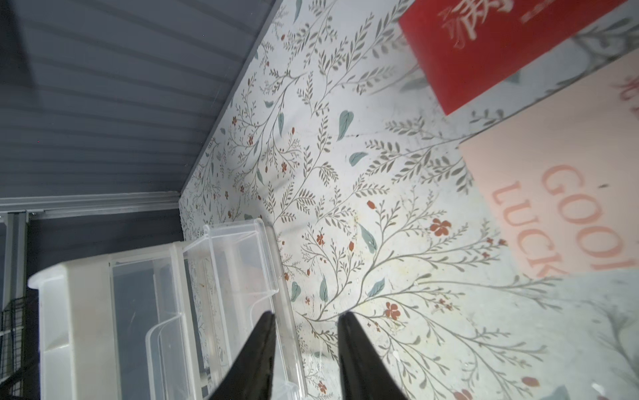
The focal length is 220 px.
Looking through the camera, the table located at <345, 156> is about 24.5 centimeters away.
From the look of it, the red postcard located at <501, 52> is 14.6 centimeters from the camera.
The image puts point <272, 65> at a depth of 33.5 centimeters.
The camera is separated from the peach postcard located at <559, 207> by 13.2 centimeters.
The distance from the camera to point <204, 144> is 56.7 centimeters.
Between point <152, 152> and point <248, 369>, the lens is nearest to point <248, 369>.
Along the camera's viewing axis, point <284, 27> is 30.9 centimeters out.
